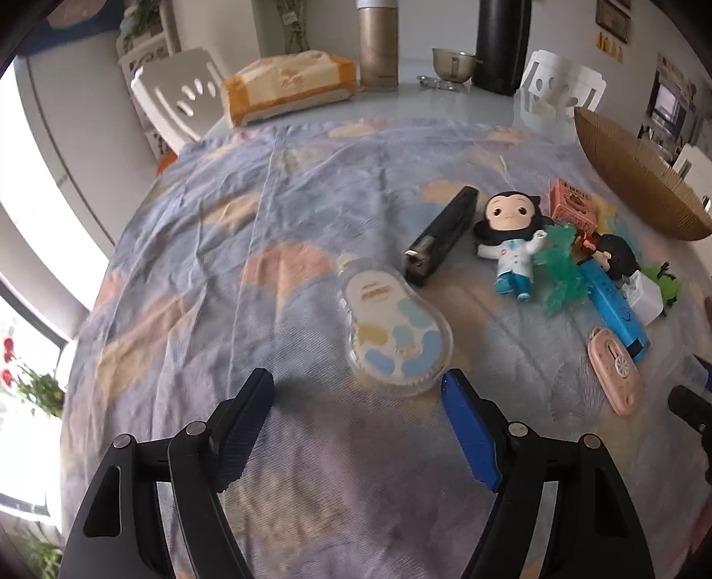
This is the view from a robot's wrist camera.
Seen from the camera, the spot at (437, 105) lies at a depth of 34.8 cm.
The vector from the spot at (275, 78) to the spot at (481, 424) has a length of 42.5 cm.
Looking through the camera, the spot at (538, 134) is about 30.8 cm away.
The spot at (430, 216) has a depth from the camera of 18.5 cm.
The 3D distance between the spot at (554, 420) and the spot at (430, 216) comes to 14.9 cm.
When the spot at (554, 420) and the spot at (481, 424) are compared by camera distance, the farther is the spot at (554, 420).
